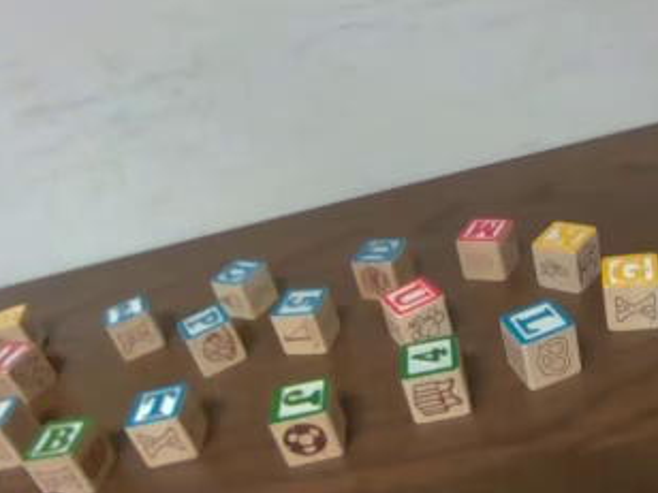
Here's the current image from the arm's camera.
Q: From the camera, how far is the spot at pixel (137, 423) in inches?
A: around 14.7 in
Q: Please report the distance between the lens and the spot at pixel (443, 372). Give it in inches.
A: around 13.1 in
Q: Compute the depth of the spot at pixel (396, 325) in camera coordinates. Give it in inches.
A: around 15.5 in
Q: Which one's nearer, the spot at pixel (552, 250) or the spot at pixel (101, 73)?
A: the spot at pixel (552, 250)
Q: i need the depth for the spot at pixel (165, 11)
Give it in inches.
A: around 22.0 in
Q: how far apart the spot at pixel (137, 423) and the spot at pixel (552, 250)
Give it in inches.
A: around 9.8 in
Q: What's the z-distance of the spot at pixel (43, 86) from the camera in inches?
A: around 23.4 in
